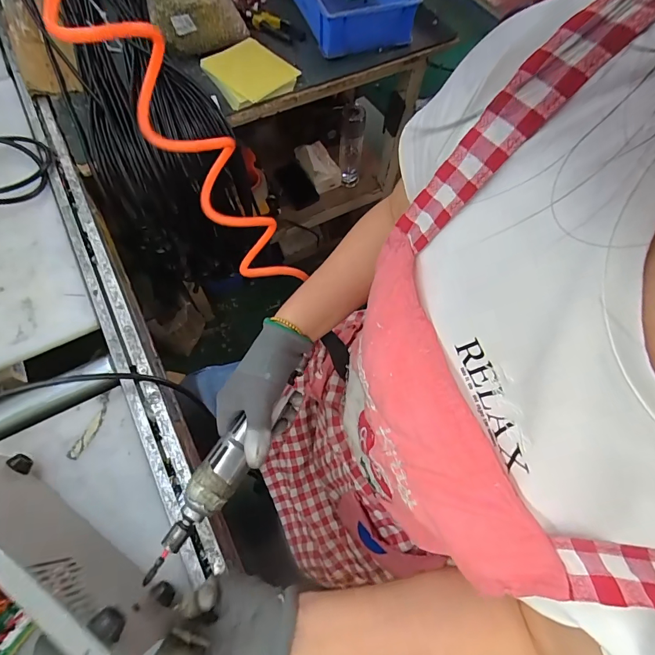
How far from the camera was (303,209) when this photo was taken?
1170 mm

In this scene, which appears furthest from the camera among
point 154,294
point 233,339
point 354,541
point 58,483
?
point 233,339

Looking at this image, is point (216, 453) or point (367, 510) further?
point (367, 510)

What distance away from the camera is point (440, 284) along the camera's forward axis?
0.244 m

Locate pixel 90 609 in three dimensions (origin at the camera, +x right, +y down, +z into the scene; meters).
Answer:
(-0.210, 0.250, 0.348)

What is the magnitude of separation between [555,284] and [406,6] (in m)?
0.887

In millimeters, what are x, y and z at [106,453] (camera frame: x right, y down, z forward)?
(-266, 152, 473)

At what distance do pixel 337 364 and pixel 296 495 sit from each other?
0.227 m

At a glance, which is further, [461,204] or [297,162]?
[297,162]

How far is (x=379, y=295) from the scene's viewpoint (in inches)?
11.61

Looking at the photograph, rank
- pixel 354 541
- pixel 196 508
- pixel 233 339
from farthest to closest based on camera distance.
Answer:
pixel 233 339 > pixel 354 541 > pixel 196 508

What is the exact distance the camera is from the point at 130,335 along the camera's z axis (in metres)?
0.533

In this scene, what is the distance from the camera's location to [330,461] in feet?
1.688

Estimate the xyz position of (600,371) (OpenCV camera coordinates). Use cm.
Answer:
(12.6, 2.0, 18.1)

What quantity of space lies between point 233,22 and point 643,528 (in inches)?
39.03

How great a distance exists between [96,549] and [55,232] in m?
0.444

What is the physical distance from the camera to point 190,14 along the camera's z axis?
0.712m

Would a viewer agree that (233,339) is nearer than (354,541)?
No

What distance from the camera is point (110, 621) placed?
0.938 feet

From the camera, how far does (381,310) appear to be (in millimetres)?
281

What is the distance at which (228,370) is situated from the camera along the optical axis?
0.676 metres

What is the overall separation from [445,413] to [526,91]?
7.05 inches

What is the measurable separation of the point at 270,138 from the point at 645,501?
127.4 cm
